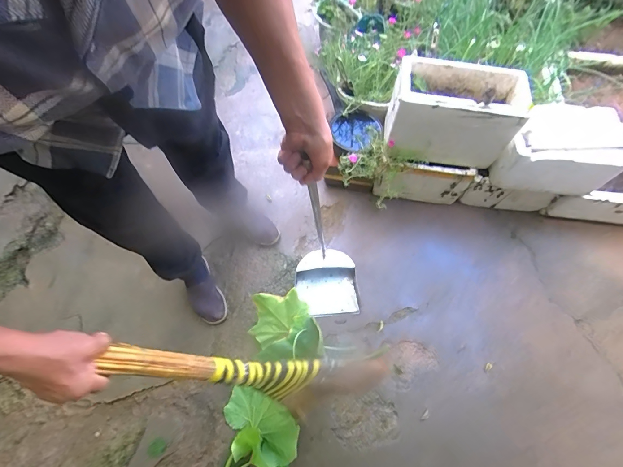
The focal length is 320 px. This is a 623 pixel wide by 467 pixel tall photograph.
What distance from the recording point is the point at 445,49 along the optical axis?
1.093 metres

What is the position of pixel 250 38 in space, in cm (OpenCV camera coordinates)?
(-7.8, -25.3, 42.7)

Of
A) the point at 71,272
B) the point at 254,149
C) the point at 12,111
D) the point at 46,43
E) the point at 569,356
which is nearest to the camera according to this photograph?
the point at 46,43

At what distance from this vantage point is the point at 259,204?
1315 mm

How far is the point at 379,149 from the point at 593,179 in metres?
0.655

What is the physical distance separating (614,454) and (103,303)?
172.8 cm

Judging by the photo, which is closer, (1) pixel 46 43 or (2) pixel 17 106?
(1) pixel 46 43

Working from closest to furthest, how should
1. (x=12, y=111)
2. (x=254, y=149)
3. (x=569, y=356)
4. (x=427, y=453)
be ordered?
(x=12, y=111) → (x=427, y=453) → (x=569, y=356) → (x=254, y=149)

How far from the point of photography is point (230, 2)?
0.405 m

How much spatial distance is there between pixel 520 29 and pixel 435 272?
2.975 ft

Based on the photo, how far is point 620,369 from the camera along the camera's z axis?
0.989 m

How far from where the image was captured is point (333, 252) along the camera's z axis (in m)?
1.139

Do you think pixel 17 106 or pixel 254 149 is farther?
pixel 254 149

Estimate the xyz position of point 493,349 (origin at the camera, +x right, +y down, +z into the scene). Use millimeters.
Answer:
(613, 392, 1023)

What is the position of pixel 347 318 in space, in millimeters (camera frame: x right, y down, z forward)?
(129, 300, 1096)

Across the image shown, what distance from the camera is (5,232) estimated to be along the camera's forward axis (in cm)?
124.3

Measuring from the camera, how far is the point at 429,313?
109.4cm

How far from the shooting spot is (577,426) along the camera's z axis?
940 mm

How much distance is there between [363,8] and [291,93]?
42.53 inches

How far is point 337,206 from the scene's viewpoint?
1.283m

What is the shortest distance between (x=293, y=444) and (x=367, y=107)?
1.122 meters

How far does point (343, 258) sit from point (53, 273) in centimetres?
99.8

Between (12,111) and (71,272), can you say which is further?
(71,272)
